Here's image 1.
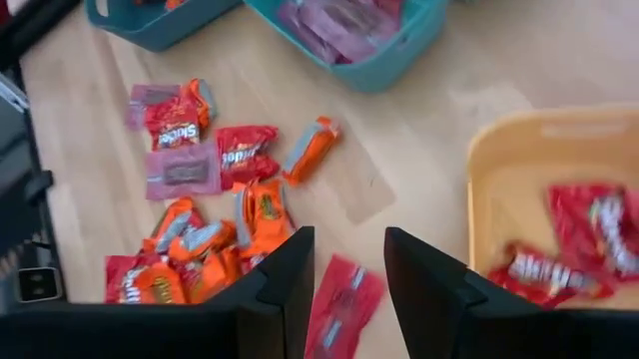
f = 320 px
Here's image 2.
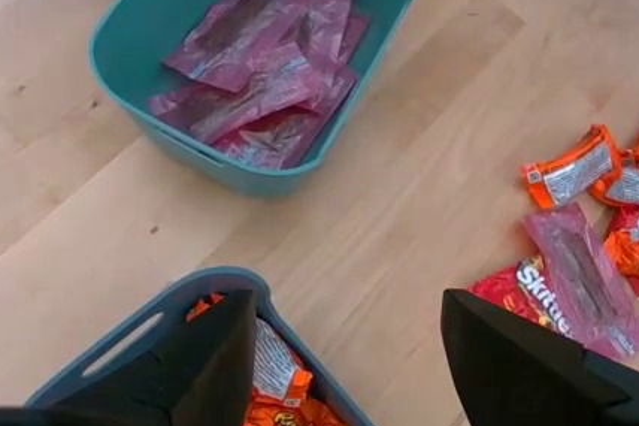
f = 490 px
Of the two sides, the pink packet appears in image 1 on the left.
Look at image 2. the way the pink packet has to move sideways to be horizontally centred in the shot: left.
